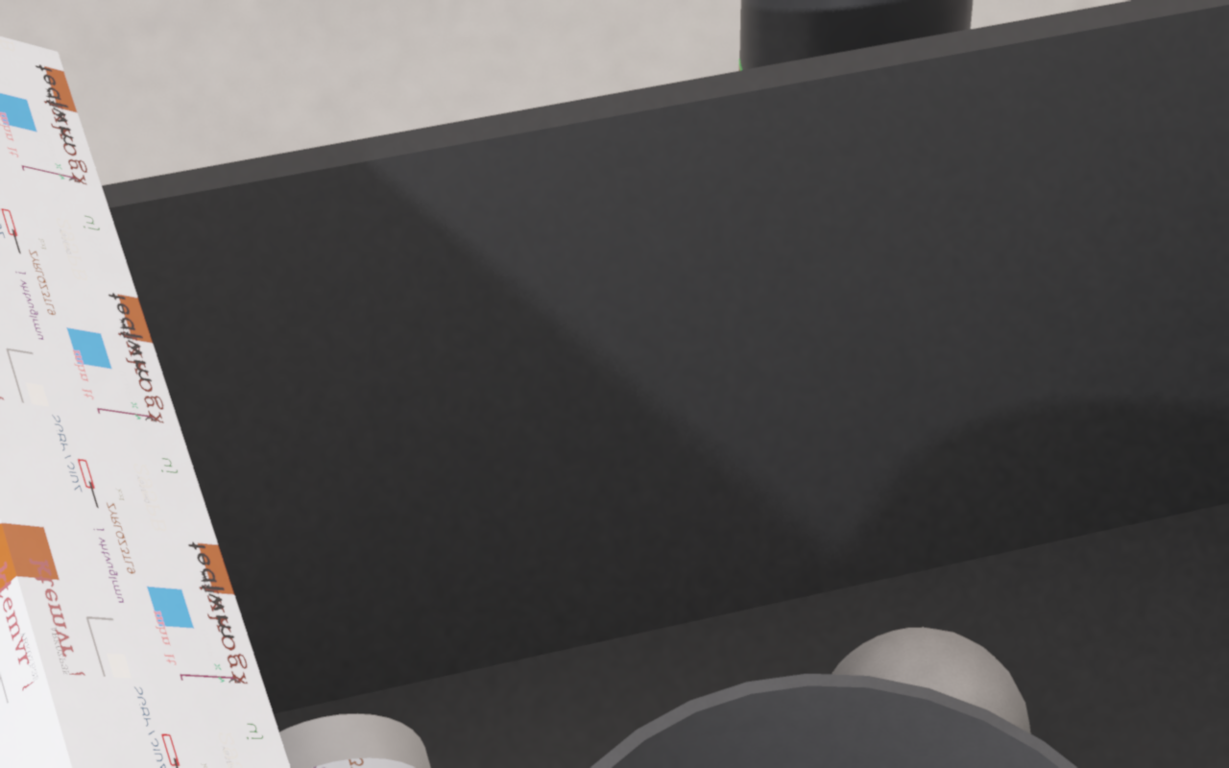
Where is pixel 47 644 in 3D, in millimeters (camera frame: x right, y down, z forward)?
(-110, 51, 533)

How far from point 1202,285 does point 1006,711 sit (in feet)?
0.535

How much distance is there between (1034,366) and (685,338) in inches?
4.97

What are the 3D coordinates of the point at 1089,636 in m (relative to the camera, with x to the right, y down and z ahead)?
(0.159, 0.084, 0.921)

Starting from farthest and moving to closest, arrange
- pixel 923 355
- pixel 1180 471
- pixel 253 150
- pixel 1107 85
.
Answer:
pixel 253 150 > pixel 1180 471 > pixel 923 355 > pixel 1107 85

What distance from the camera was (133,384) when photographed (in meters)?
0.595

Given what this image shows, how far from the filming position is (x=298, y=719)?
89.7 centimetres

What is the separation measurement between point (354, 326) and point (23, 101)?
194 mm

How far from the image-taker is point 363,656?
89.3cm

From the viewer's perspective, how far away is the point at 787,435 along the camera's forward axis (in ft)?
2.892

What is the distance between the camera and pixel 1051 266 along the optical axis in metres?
0.865

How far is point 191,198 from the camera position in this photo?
0.754 metres

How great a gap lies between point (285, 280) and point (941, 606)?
0.274 metres

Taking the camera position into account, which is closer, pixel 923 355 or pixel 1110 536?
pixel 923 355

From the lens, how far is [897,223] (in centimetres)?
83.4

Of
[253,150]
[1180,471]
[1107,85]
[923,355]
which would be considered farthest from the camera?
[253,150]

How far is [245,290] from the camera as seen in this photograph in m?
0.781

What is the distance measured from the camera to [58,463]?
0.563 m

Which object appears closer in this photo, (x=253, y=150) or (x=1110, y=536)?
(x=1110, y=536)

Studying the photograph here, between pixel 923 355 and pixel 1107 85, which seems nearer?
pixel 1107 85

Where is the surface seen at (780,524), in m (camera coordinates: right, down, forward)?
(0.055, 0.047, 0.908)

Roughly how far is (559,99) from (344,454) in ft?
1.932

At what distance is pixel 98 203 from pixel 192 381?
181 millimetres
